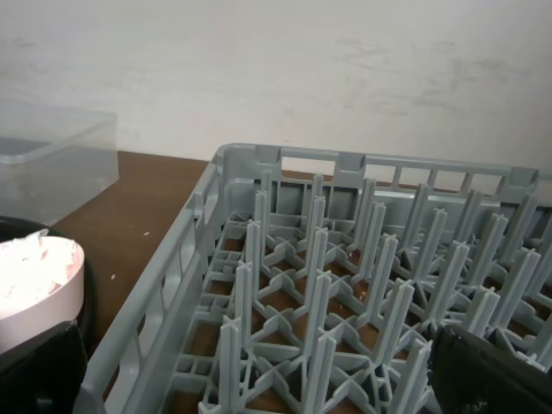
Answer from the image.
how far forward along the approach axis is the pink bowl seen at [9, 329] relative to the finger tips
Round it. 12 cm forward.
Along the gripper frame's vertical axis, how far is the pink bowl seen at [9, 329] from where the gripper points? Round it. 11 cm down.
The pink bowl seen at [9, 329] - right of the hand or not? no
